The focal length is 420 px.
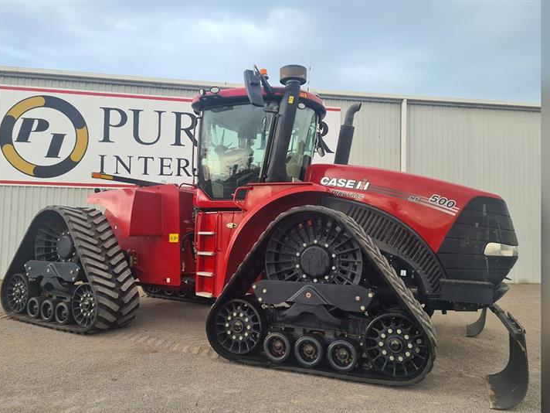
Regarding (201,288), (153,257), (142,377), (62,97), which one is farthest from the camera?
(62,97)

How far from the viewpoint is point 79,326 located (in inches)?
214

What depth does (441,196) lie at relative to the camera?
13.3ft

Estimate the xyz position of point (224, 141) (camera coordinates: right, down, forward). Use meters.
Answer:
(-0.63, -0.80, 5.27)

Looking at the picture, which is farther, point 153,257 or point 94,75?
point 94,75

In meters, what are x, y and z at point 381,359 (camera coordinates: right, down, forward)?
(0.94, 1.34, 3.75)

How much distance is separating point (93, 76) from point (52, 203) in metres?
3.27

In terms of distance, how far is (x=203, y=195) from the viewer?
5334 mm

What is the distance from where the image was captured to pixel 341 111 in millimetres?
11218

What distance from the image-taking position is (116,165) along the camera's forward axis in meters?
10.2

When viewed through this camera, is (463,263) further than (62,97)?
No

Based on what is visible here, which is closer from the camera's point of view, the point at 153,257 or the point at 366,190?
the point at 366,190

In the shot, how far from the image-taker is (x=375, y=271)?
154 inches

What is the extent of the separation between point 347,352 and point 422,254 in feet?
3.74

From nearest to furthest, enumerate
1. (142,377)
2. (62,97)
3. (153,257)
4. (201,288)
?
(142,377), (201,288), (153,257), (62,97)

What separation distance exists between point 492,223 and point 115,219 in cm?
478

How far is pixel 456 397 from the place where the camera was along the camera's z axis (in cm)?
356

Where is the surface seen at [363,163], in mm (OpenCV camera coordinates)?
(2366, -1148, 11378)

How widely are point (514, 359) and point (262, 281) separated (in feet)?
7.55

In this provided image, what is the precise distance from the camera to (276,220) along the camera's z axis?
4.02m

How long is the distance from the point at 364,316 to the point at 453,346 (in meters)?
2.06

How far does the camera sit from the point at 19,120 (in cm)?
996

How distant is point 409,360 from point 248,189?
2338 mm
